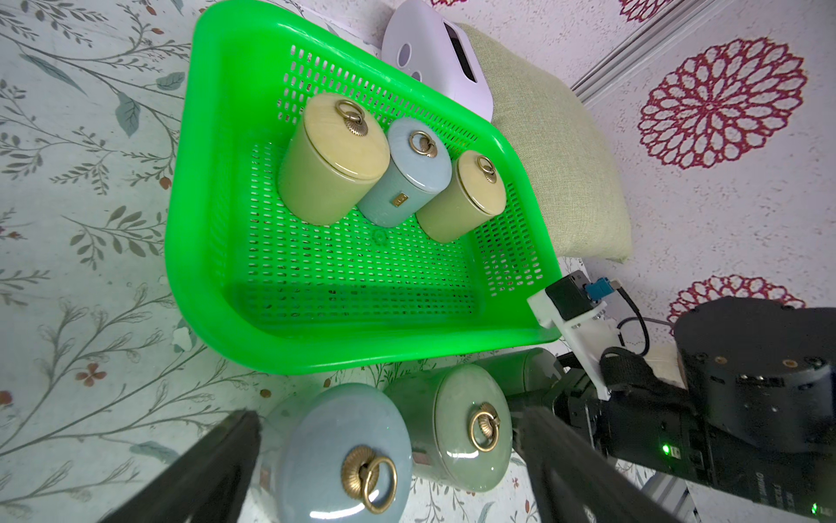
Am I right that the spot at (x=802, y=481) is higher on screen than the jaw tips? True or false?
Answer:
False.
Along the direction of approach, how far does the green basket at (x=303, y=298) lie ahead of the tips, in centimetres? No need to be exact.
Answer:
Approx. 15 cm.
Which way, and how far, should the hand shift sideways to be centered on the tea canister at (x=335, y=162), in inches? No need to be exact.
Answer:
Left 2 in.
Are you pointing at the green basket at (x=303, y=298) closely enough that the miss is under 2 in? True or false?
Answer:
False.
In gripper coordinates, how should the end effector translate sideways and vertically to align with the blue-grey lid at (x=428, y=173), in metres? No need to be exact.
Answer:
Right 0.03 m and up 0.03 m.
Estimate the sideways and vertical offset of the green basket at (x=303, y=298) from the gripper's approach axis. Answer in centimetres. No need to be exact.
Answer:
Left 8 cm and down 6 cm.
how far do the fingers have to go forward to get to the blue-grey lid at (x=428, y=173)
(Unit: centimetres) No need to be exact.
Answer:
Approx. 22 cm.
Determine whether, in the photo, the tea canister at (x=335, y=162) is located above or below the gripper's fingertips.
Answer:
Above.
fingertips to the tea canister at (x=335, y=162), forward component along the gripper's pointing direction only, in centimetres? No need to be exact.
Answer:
Approx. 17 cm.
